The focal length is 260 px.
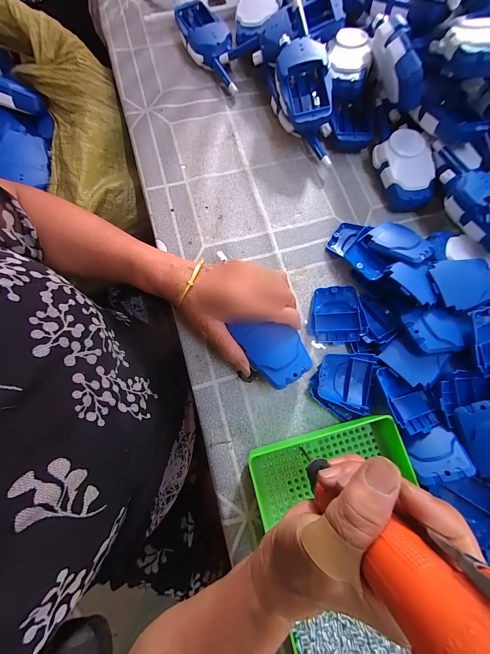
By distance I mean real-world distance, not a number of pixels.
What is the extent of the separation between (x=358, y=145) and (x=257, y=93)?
0.563ft

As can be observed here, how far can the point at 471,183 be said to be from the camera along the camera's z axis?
0.274m

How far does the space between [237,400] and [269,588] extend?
14.7 centimetres

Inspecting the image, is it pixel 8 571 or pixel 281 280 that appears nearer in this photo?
pixel 8 571

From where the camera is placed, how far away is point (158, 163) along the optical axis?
0.345 m

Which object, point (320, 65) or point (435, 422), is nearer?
point (435, 422)

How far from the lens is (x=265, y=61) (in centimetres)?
34.8

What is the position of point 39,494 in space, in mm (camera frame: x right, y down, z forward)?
(-120, 98, 149)

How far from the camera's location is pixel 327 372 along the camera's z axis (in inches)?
10.86

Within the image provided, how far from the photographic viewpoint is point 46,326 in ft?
0.614

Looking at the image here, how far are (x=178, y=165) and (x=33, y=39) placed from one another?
0.882 feet

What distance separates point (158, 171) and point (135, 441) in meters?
0.333

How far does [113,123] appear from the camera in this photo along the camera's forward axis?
382 mm

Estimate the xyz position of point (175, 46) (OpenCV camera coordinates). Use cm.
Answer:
(-10.7, -43.3, 39.4)

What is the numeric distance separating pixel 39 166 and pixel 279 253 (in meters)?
0.358

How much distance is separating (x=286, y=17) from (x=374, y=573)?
1.791ft

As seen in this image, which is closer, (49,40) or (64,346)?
(64,346)

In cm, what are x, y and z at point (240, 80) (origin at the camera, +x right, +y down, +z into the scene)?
(-0.7, -37.5, 39.0)

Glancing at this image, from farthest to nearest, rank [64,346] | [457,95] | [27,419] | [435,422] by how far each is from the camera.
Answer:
1. [457,95]
2. [435,422]
3. [64,346]
4. [27,419]

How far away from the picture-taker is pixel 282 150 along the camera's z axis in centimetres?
36.0

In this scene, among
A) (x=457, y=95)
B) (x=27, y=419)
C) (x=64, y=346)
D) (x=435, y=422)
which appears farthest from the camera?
(x=457, y=95)

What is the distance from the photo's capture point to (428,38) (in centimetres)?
30.8

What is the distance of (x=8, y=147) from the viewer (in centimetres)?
34.8
